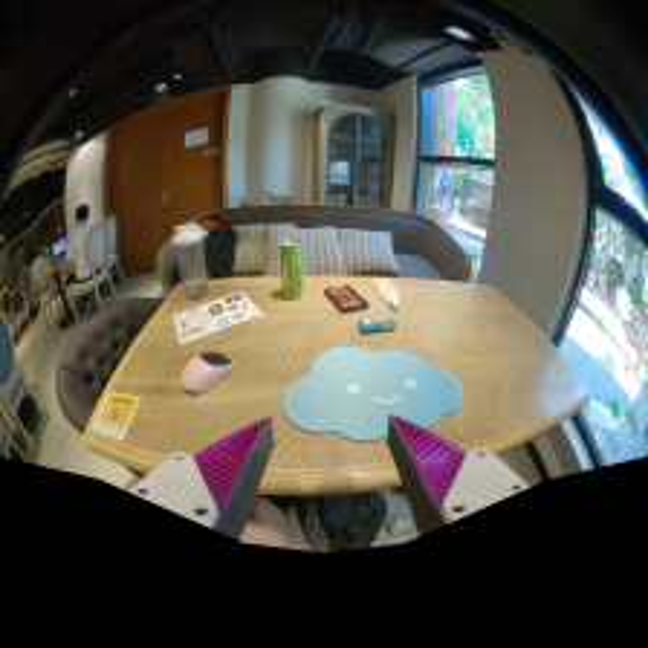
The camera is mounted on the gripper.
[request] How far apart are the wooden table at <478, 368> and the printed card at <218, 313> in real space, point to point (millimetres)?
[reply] 627
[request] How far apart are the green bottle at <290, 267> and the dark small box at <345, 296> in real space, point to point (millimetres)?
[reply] 164
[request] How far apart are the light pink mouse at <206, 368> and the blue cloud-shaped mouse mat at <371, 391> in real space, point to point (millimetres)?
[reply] 286
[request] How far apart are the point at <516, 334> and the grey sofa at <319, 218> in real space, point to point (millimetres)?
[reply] 1424
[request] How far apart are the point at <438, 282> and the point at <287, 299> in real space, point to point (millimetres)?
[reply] 528
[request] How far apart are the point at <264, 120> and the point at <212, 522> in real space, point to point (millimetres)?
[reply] 3342
